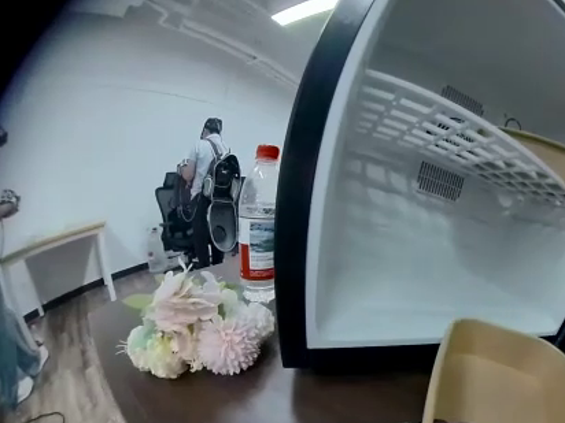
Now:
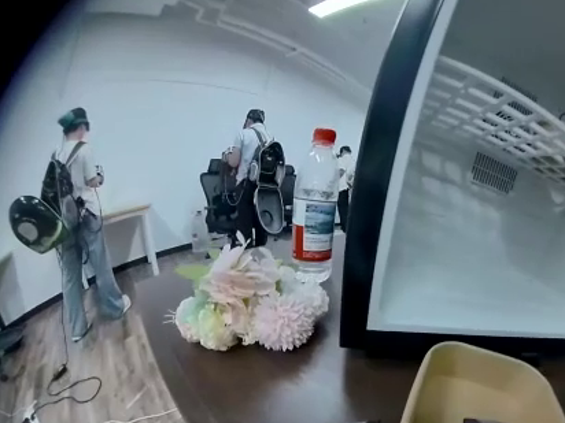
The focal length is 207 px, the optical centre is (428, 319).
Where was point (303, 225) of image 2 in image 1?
[248, 243]
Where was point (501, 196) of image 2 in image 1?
[448, 203]
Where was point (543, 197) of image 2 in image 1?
[491, 202]
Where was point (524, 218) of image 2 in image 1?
[473, 223]
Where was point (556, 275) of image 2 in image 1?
[507, 277]
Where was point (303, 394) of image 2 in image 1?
[254, 418]
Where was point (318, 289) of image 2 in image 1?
[263, 310]
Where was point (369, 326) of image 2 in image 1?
[310, 345]
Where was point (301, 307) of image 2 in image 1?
[243, 330]
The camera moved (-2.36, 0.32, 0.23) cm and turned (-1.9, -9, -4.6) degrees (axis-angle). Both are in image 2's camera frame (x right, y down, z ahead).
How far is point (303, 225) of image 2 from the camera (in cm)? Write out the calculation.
Match in image 1: (248, 243)
Lens distortion: too large to triangulate
Estimated depth ~ 25.6 cm
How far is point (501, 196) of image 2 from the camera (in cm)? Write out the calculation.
Match in image 1: (448, 203)
Lens distortion: too large to triangulate
Estimated depth ~ 33.6 cm
